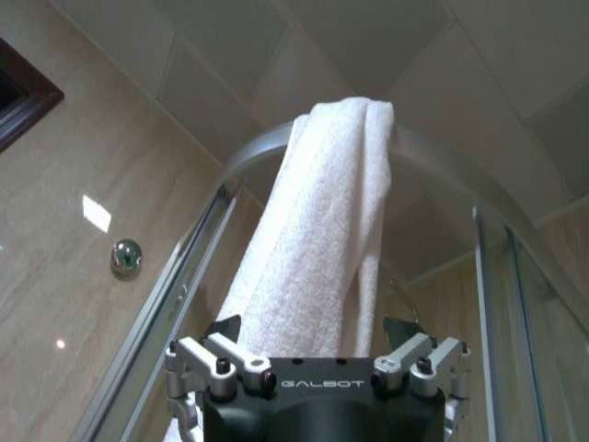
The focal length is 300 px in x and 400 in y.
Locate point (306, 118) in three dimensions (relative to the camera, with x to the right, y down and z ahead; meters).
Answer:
(0.011, -0.160, 0.609)

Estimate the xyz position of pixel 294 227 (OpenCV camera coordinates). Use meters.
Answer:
(-0.008, 0.003, 0.352)

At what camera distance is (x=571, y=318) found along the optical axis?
634 millimetres

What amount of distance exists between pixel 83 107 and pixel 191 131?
1.206 feet

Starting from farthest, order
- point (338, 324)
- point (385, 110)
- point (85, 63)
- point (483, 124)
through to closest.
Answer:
point (85, 63) → point (483, 124) → point (385, 110) → point (338, 324)

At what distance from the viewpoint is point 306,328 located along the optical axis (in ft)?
0.954

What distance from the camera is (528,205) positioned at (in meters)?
0.918

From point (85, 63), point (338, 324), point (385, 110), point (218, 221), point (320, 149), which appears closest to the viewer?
point (338, 324)

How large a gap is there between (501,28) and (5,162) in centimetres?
136.0

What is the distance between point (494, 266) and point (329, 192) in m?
0.359

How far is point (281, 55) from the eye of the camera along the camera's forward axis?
3.032ft

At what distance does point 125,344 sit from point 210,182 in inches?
21.75

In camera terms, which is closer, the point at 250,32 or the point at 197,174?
the point at 250,32

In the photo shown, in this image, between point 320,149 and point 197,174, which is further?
point 197,174

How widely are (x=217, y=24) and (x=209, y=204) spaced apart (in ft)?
1.547

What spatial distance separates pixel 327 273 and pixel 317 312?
1.62 inches

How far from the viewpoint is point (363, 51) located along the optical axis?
0.837 m

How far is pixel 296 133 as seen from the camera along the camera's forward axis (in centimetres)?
59.8

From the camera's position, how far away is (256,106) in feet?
3.449

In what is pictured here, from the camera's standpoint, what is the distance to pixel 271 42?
91.0 cm

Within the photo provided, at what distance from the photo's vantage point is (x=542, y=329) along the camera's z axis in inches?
20.37

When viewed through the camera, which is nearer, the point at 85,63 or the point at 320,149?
the point at 320,149

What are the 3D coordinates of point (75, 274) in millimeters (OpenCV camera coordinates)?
(-667, 113, 876)
